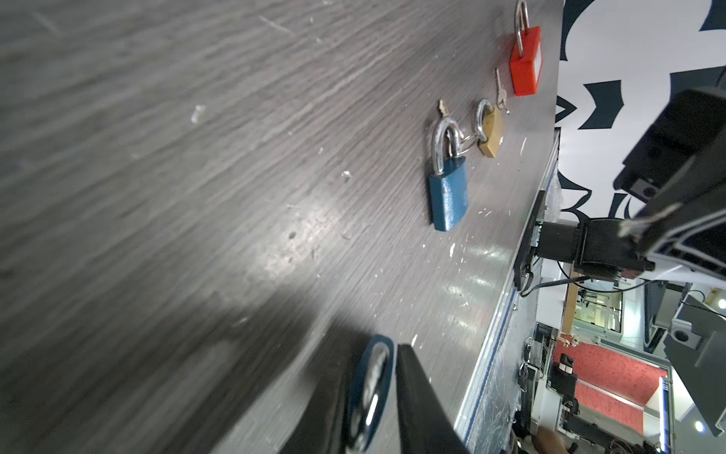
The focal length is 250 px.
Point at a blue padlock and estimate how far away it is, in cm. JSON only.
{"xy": [447, 182], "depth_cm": 14.9}
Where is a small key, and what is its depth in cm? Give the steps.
Position in the image: (500, 89)
Endpoints: (496, 68), (503, 109)
Size in pixels = √((503 − 496)² + (109 − 68)²) = 42 px
Actual size ≈ 3.8 cm
Depth = focal length × actual size / size in pixels = 250 × 3.8 / 42 = 22.6 cm
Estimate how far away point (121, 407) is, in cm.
6.0
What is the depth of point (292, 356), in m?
0.096
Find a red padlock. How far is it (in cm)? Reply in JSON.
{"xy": [525, 62], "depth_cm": 24.3}
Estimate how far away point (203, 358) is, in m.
0.072
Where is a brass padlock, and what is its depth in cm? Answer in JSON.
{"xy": [490, 122], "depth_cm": 21.2}
